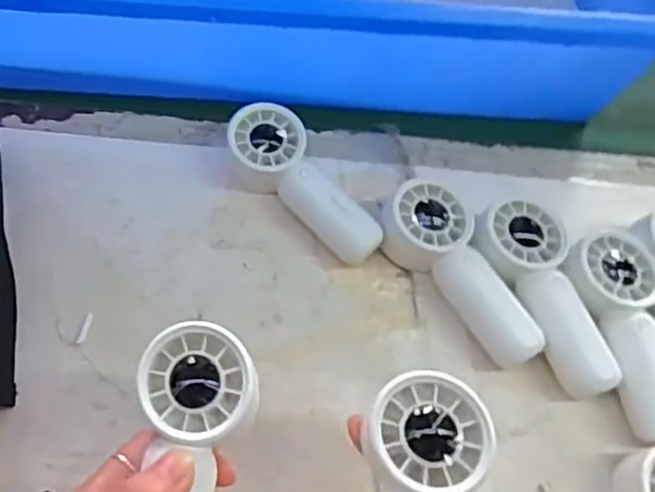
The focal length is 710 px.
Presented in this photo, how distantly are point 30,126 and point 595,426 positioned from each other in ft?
1.192

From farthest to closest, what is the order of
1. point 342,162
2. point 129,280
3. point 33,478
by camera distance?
point 342,162
point 129,280
point 33,478

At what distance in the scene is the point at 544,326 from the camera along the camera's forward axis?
42.5cm

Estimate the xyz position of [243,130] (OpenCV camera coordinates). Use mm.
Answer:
(-52, -70, 425)

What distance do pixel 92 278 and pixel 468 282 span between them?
0.208 metres

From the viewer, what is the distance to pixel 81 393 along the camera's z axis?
14.41 inches

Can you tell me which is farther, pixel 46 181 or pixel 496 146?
pixel 496 146

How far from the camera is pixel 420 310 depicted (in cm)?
43.4

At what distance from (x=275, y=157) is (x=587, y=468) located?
0.227 meters

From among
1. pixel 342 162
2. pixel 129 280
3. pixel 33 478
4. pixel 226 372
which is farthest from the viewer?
pixel 342 162

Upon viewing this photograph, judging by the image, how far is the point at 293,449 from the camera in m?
0.383

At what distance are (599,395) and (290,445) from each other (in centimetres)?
17.0

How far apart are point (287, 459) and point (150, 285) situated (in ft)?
0.380

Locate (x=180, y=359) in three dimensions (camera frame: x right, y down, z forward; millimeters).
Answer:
(-62, 46, 293)

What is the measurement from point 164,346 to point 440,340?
185mm

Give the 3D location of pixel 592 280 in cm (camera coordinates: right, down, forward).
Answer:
(13.9, 1.6, 43.5)

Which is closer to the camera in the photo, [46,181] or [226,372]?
[226,372]

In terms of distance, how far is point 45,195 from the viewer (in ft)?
1.308

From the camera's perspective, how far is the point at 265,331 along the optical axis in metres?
0.403

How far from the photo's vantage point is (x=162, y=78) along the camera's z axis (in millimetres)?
471

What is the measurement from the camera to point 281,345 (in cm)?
40.3

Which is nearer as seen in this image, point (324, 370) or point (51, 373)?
point (51, 373)

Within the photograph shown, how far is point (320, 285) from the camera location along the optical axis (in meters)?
0.424
